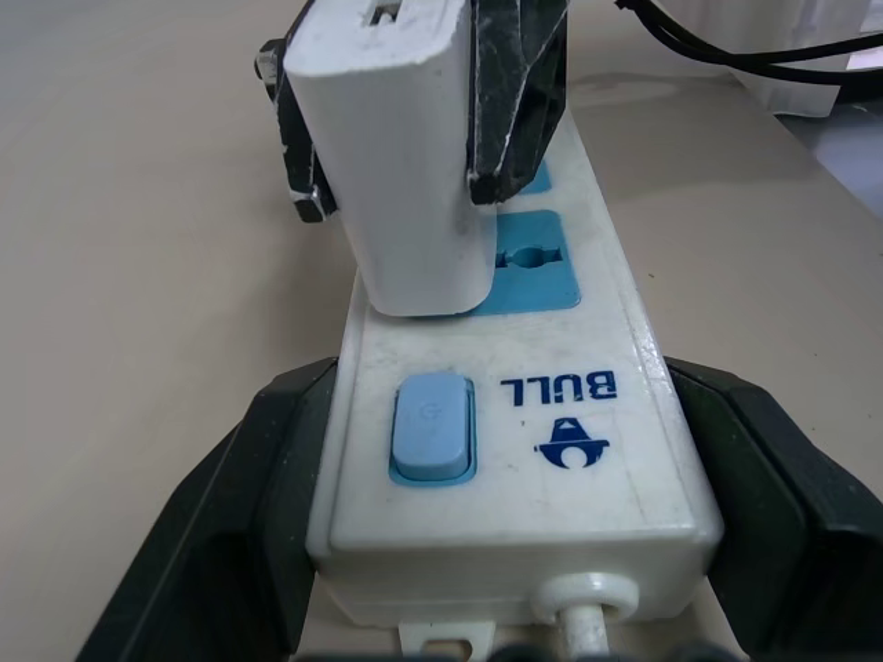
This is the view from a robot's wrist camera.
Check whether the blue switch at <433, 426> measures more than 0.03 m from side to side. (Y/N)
N.
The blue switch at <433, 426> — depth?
Its depth is about 8.3 cm.
